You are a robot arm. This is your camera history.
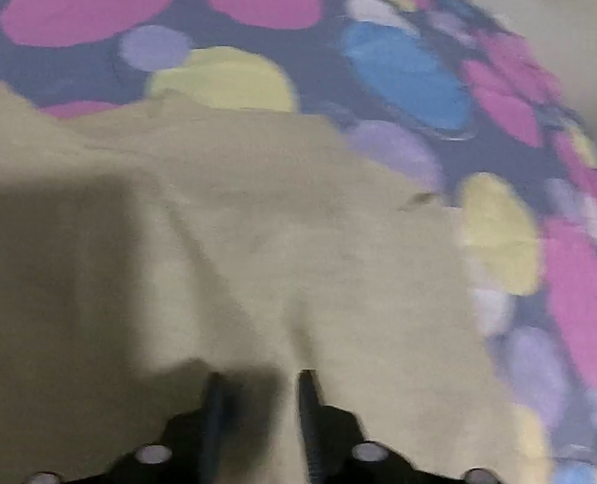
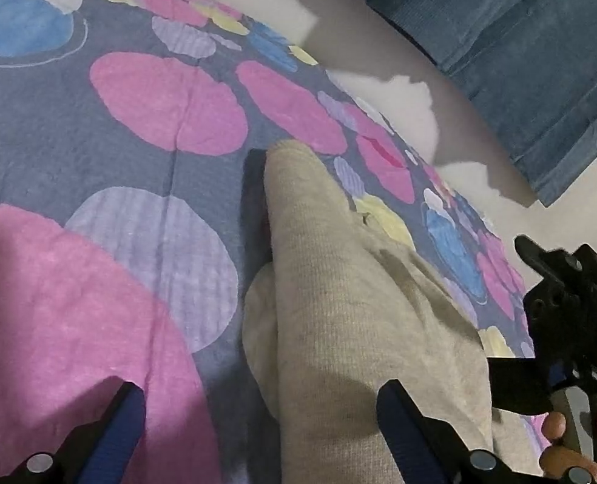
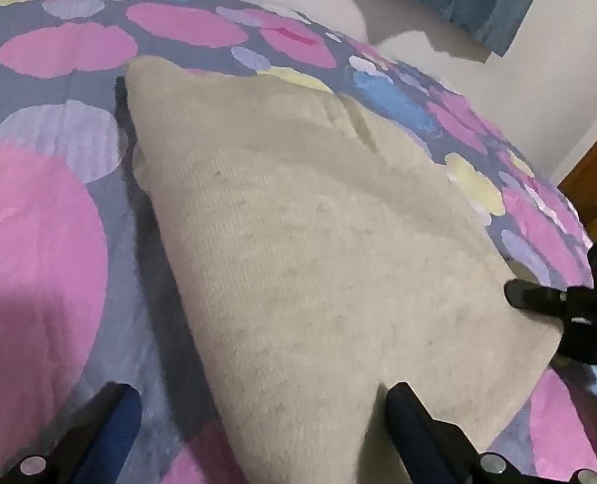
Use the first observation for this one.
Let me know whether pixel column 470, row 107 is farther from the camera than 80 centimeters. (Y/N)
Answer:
N
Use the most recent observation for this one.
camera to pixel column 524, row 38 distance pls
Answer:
The depth is 84.6 centimeters.
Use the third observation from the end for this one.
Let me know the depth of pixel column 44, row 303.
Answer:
The camera is 12.8 centimeters from pixel column 44, row 303.
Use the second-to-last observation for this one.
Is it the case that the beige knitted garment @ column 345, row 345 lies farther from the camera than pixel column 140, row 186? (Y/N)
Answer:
N
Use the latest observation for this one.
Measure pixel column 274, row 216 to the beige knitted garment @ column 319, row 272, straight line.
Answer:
The distance is about 2.2 centimeters.
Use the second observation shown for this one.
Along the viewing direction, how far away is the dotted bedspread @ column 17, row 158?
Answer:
The camera is 12.9 centimeters from the dotted bedspread @ column 17, row 158.
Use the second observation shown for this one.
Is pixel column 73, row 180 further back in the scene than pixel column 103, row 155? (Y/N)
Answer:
N
